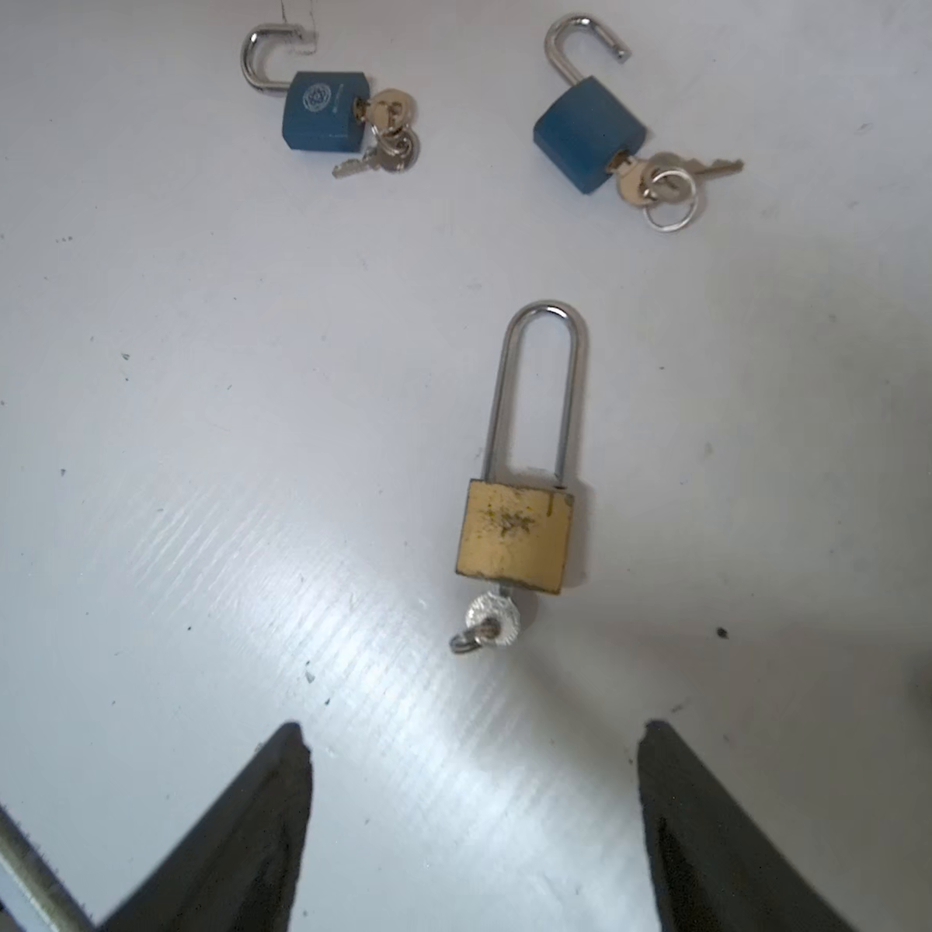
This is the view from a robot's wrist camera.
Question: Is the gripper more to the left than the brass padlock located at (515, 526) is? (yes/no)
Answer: Yes.

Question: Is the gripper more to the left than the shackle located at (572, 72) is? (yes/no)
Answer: Yes.

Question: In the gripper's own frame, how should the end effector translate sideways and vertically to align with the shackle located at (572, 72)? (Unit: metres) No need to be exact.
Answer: In the end effector's frame, pointing the fingers straight at the shackle located at (572, 72) calls for a shift of 0.03 m right and 0.11 m up.

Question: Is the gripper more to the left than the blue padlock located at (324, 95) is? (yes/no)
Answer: No.

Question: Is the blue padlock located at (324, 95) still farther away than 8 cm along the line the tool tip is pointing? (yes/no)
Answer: Yes.

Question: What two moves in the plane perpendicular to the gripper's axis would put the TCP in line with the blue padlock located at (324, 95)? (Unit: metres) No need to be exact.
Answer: The sideways and vertical offset from the gripper's axis to the blue padlock located at (324, 95) is 0.05 m left and 0.11 m up.

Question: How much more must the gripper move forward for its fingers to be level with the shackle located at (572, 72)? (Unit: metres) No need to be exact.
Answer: The fingertips would draw even with the shackle located at (572, 72) after a forward move of 0.14 m.

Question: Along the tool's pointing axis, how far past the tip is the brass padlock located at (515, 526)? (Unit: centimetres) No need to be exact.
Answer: The forward distance from the fingertips along the gripper's axis to the brass padlock located at (515, 526) is 6 cm.

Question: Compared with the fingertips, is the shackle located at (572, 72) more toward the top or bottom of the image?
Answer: The shackle located at (572, 72) is nearer the top of the image than the fingertips.

